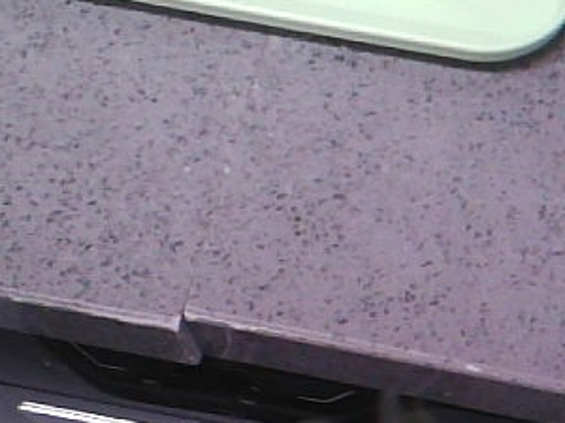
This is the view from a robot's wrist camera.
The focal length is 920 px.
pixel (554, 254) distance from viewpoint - 30 centimetres.
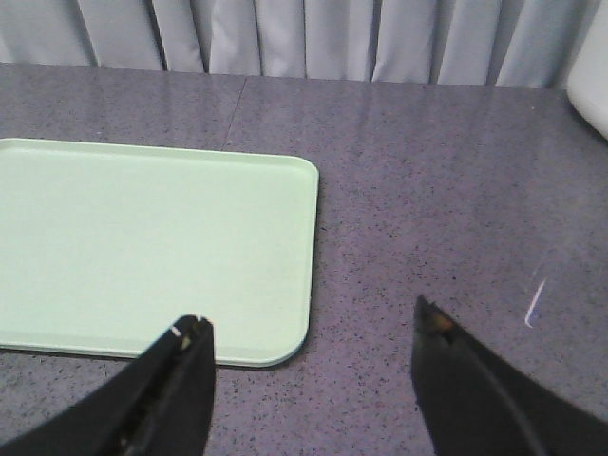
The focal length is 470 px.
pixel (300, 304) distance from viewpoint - 37 centimetres.
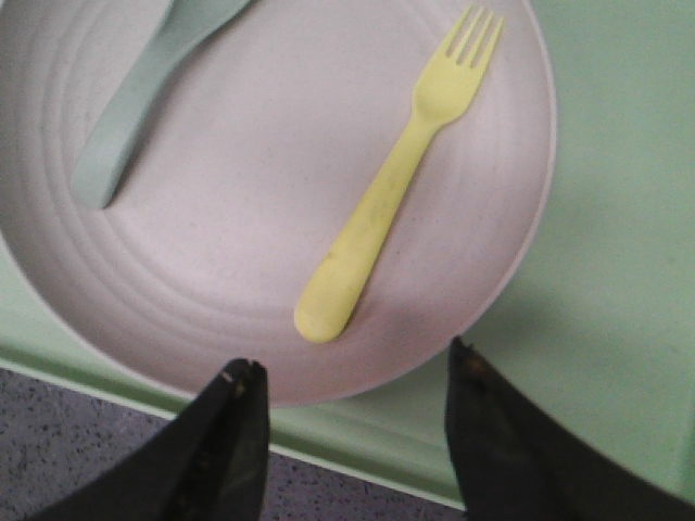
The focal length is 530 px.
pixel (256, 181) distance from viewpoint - 23 centimetres.
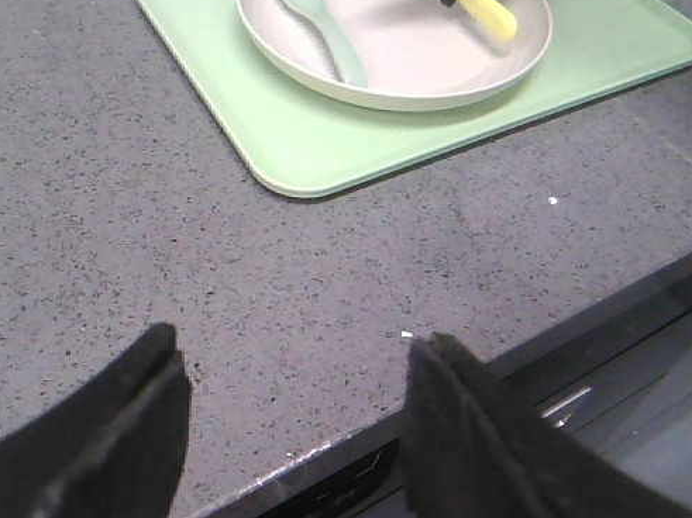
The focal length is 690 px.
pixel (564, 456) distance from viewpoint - 8 centimetres.
